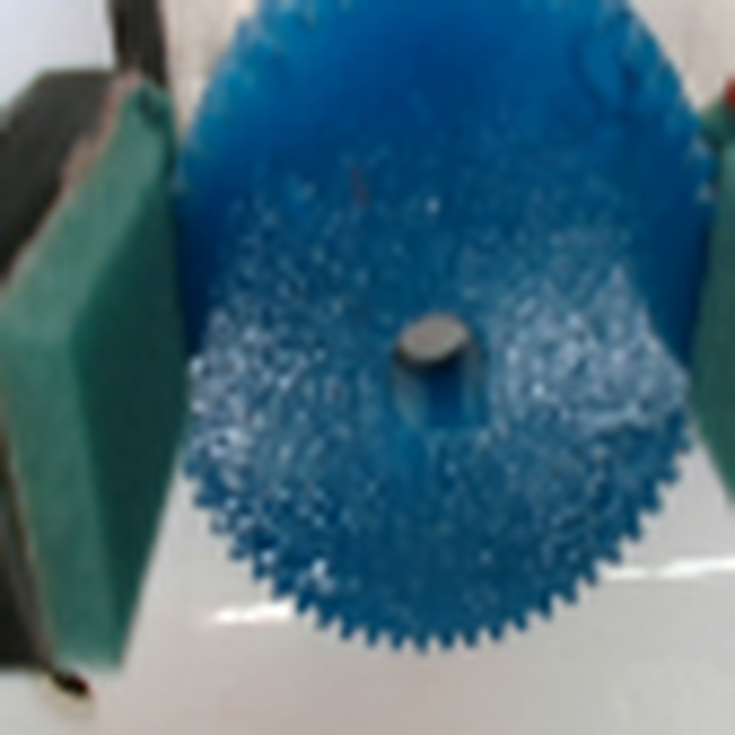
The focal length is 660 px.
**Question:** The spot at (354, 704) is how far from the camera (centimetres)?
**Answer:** 35.4

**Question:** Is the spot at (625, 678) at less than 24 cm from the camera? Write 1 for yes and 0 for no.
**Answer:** 0

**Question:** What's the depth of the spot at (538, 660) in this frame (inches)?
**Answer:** 13.9

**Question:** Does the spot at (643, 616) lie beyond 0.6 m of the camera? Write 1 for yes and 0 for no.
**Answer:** 0

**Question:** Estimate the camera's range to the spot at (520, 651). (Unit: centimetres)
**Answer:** 35.2

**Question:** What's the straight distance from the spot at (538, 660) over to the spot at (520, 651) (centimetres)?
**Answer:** 1.3

